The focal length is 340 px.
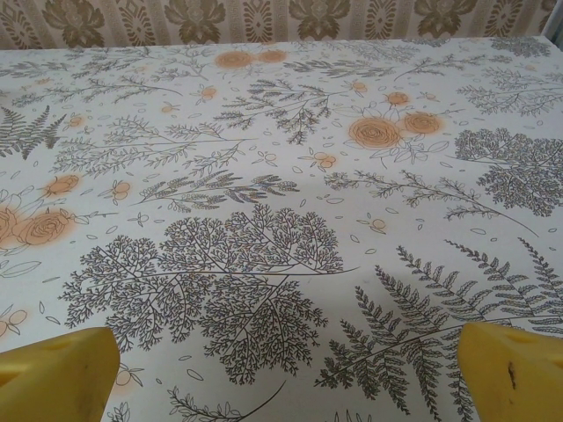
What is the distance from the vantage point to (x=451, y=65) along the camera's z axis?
340 mm

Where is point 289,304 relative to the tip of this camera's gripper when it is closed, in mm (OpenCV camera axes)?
(2, 13, 85)

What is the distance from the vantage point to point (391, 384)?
15.2 centimetres

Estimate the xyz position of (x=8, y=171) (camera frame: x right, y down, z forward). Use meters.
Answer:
(-0.207, -0.029, 0.255)

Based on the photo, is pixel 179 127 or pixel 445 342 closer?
pixel 445 342

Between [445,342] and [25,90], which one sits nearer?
[445,342]

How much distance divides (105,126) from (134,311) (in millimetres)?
183

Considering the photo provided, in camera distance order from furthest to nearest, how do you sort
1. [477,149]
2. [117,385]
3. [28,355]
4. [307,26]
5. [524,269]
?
[307,26], [477,149], [524,269], [117,385], [28,355]

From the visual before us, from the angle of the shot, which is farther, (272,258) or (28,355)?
(272,258)

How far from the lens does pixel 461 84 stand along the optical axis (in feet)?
1.031

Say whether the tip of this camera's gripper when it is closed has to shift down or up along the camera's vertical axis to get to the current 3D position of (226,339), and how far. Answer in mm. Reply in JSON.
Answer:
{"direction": "down", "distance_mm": 28}

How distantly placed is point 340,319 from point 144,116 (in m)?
0.238

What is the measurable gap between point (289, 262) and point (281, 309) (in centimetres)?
2.9

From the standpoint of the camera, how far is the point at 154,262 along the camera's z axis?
19.8cm

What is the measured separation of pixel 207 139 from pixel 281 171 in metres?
0.072

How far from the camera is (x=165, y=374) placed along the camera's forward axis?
0.158 m

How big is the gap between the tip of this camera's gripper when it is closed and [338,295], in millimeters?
93

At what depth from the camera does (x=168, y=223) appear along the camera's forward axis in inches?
8.55

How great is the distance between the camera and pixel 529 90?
0.306 m

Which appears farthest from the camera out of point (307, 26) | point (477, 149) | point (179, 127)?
point (307, 26)

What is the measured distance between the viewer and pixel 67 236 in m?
0.213

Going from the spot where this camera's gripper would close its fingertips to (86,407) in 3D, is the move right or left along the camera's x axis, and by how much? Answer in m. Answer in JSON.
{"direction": "left", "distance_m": 0.048}

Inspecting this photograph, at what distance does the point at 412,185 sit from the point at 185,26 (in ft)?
1.084

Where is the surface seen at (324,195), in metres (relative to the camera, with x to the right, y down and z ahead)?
(0.027, -0.010, 0.229)

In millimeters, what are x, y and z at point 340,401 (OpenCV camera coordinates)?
(25, 83, 148)

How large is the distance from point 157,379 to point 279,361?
5.7 centimetres

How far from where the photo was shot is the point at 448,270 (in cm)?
18.9
